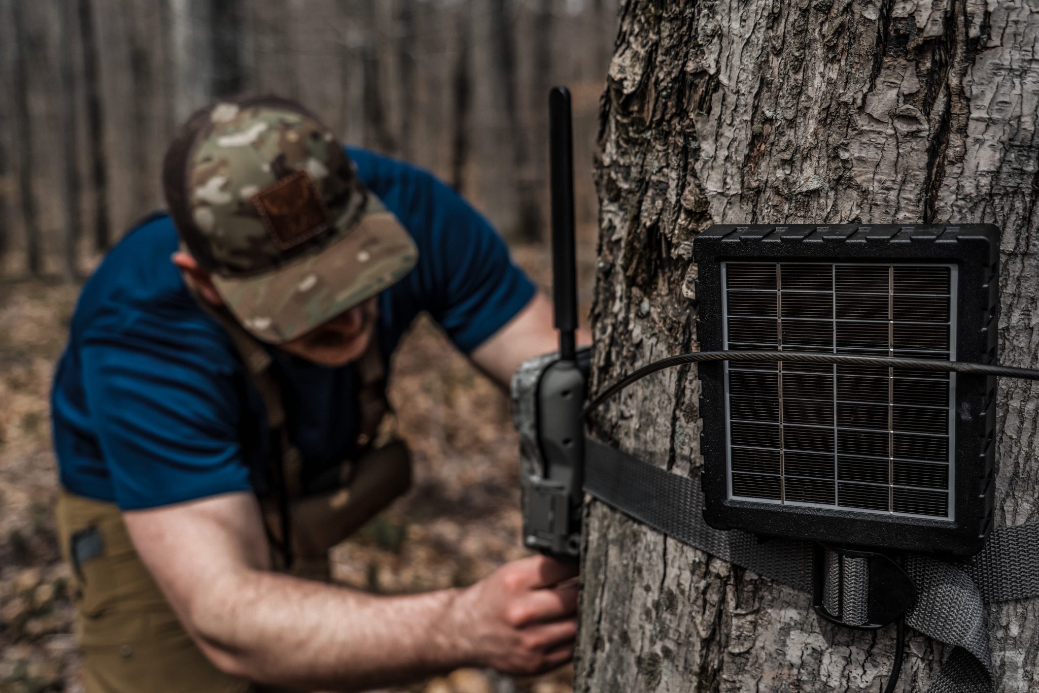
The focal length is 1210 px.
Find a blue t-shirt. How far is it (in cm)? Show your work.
Pixel: (197, 381)
Edges: (55, 438), (504, 243)
Apparent size = √((504 - 55)² + (438 - 243)²) = 490 px
Real size ≈ 47.8 cm
Depth = focal length × real size / apparent size = 1210 × 47.8 / 490 = 118.0 cm
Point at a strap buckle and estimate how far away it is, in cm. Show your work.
Pixel: (859, 587)
Edges: (811, 572), (914, 602)
Apparent size = √((914 - 811)² + (602 - 572)²) = 107 px
Real size ≈ 5.4 cm
Depth = focal length × real size / apparent size = 1210 × 5.4 / 107 = 61.1 cm
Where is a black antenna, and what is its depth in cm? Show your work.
Pixel: (563, 219)
Edges: (559, 86), (567, 359)
Apparent size = √((567 - 559)² + (359 - 86)²) = 273 px
Real size ≈ 16.7 cm
Depth = focal length × real size / apparent size = 1210 × 16.7 / 273 = 74.0 cm
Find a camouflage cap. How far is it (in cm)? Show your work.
Pixel: (279, 215)
Edges: (190, 118), (358, 302)
Apparent size = √((358 - 190)² + (302 - 118)²) = 249 px
Real size ≈ 22.7 cm
Depth = focal length × real size / apparent size = 1210 × 22.7 / 249 = 110.3 cm
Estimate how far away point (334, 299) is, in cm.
109.0
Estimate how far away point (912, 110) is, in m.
0.591
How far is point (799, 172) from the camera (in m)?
0.620
